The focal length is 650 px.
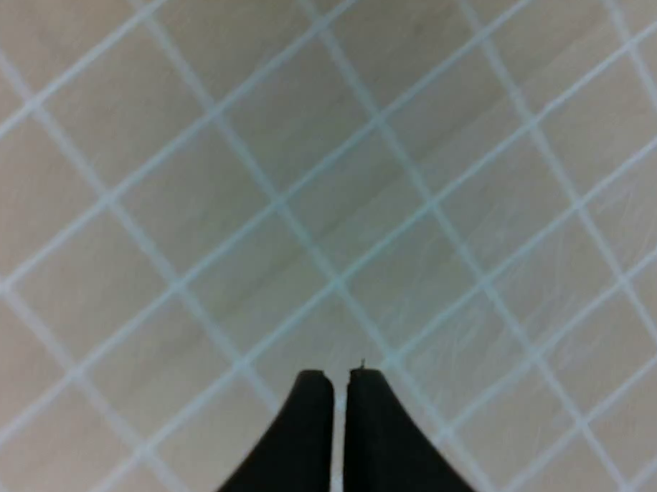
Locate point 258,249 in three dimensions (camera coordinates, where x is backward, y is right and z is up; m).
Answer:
(-0.249, -0.027, -0.001)

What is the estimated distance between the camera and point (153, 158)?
0.237 metres

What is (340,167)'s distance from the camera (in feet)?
0.819

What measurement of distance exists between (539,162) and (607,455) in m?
0.137

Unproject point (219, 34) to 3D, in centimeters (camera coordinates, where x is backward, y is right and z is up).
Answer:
(-23.3, -3.9, 7.6)

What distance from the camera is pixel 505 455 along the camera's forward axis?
0.281 meters

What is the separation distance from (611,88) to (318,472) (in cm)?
23.3

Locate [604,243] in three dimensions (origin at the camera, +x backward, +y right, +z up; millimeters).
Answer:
(-275, 116, 1)

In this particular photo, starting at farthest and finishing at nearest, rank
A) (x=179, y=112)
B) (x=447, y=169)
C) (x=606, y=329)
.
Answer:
(x=606, y=329) → (x=447, y=169) → (x=179, y=112)

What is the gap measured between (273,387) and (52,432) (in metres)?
0.085

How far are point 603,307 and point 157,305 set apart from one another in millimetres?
186

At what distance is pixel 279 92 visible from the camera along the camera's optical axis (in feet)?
0.790

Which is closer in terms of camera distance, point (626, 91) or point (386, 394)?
point (386, 394)

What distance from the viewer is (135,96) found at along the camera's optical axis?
233 mm

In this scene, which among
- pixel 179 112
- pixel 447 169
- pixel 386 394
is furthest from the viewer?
pixel 447 169

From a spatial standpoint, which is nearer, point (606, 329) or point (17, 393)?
point (17, 393)

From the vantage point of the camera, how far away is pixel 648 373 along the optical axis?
288 millimetres

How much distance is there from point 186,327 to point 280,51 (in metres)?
0.110

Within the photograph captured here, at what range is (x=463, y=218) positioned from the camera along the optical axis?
0.859ft

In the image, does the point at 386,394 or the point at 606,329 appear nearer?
the point at 386,394

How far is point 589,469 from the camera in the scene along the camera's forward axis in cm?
29.0

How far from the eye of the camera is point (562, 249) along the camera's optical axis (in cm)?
27.2

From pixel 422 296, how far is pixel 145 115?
12.8 centimetres
